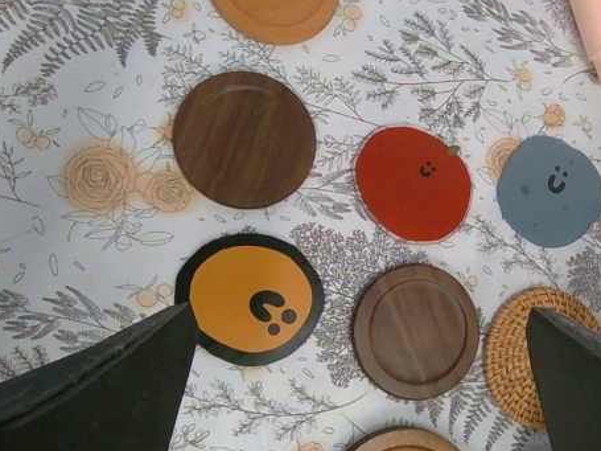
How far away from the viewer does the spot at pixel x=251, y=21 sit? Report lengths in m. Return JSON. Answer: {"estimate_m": 0.39}
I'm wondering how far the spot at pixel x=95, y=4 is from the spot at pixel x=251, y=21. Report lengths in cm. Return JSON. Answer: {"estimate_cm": 10}
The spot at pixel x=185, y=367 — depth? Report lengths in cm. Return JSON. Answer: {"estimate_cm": 14}
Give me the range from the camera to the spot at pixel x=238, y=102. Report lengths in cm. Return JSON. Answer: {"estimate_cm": 37}
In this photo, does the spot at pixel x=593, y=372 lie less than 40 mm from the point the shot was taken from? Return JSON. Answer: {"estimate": false}
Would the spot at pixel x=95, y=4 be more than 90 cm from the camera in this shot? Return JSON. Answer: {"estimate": false}
